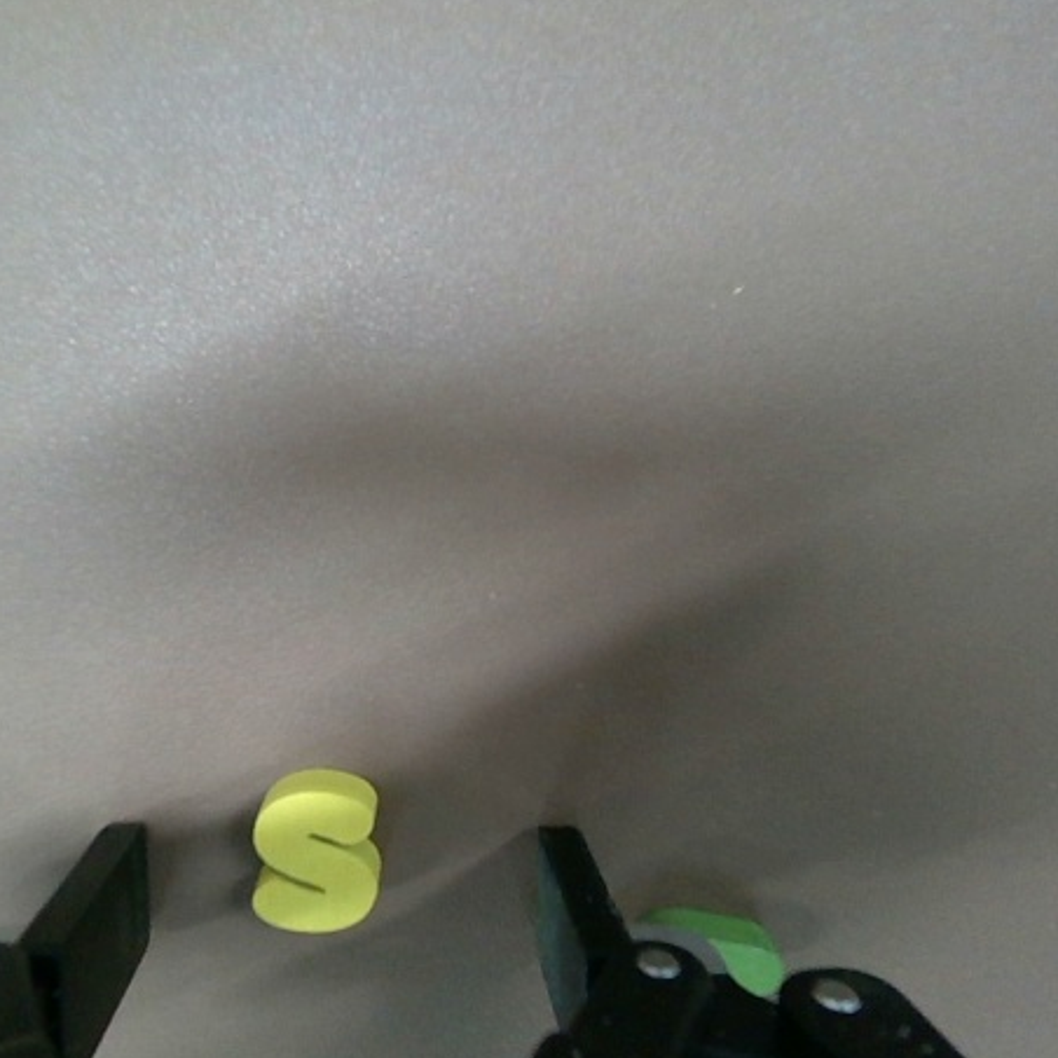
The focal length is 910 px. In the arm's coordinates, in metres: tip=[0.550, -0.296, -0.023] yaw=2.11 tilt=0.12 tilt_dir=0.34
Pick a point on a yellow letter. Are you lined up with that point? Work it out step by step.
Yellow letter: at (319, 883)
Going straight down, the gripper lands at: (339, 863)
Gap right in the picture ≈ -0.001 m
Gap up in the picture ≈ 0.010 m (as if seen from straight overhead; perspective puts the point's pixel below the landing spot)
Picture right, in the arm's axes = (cos(yaw), sin(yaw)) = (cos(2.11), sin(2.11)) = (-0.513, 0.858)
Picture up, in the arm's axes = (-sin(yaw), cos(yaw)) = (-0.858, -0.513)
Move = gap right · picture right + gap up · picture up = -0.001 · (-0.513, 0.858) + 0.010 · (-0.858, -0.513) = (-0.008, -0.006) m
New position = tip + move = (0.550, -0.296) + (-0.008, -0.006) = (0.542, -0.302) m
Length of the move = √((-0.008)² + (-0.006)²) = 0.010 m
Lined up (within 0.02 m)? 0.010 < 0.02, so yes
